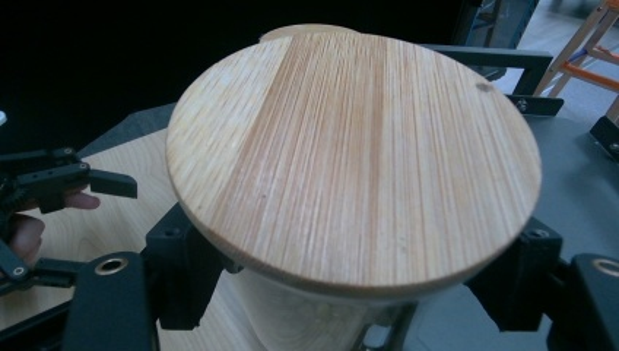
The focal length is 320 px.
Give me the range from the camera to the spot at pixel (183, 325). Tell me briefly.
Somewhere near 2.9 inches.

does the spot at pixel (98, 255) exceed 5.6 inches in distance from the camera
yep

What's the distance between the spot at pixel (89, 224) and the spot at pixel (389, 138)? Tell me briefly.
Straight line: 15.2 inches.

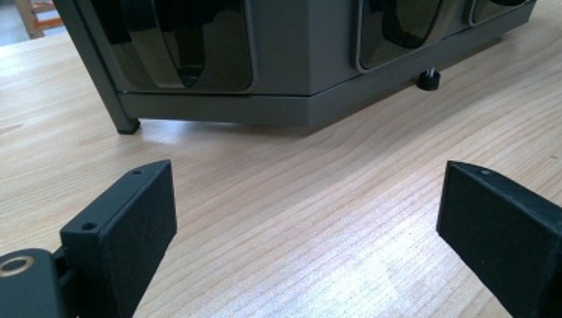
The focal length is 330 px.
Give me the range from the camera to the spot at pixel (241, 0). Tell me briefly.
Somewhere near 5.5 inches.

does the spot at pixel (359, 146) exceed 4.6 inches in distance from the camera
yep

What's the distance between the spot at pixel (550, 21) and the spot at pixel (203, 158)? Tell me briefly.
Straight line: 13.6 inches.

